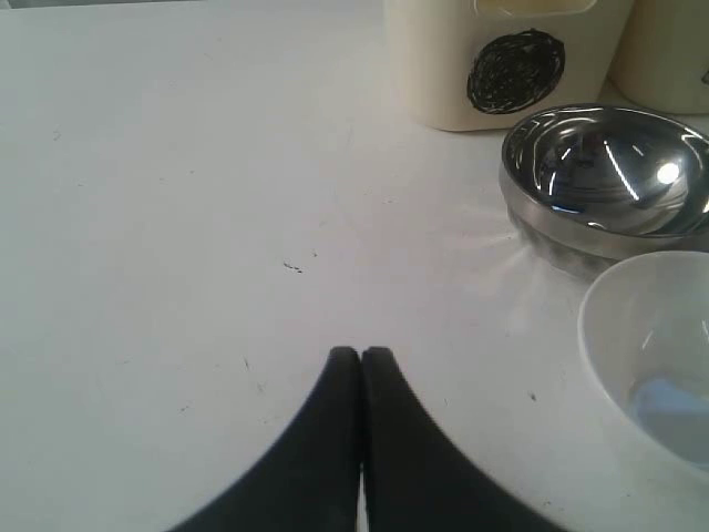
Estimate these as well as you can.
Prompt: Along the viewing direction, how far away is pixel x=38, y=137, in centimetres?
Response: 40.6

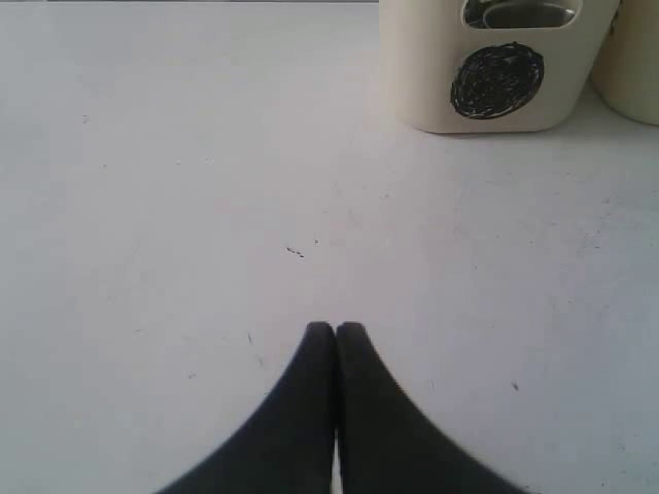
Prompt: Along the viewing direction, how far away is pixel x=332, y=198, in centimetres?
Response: 36.1

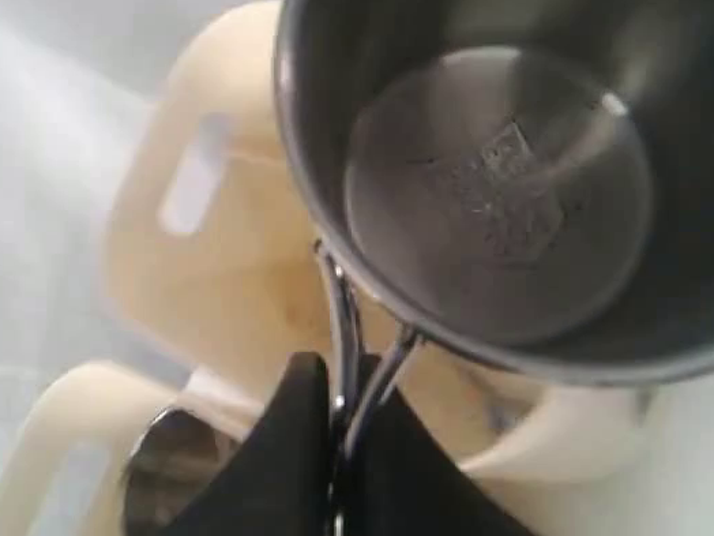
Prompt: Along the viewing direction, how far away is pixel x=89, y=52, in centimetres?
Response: 42.4

